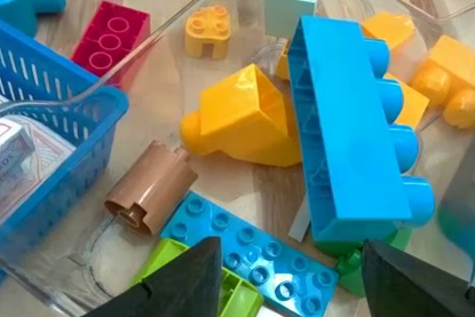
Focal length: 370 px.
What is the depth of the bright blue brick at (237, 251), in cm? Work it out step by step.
Real size ≈ 9.6 cm
Endpoints: (173, 216), (328, 302)
Size in the image = √((328 - 173)² + (302 - 216)²) = 177 px
Depth = focal length · real size / size in the image = 370 · 9.6 / 177 = 20.1 cm
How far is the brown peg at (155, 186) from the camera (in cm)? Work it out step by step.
Real size ≈ 3.0 cm
Endpoints: (131, 169), (178, 203)
Size in the image = √((178 - 131)² + (203 - 169)²) = 58 px
Depth = focal length · real size / size in the image = 370 · 3.0 / 58 = 19.1 cm
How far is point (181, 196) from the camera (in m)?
0.20
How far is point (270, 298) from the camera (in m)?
0.20
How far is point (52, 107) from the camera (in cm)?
18.7
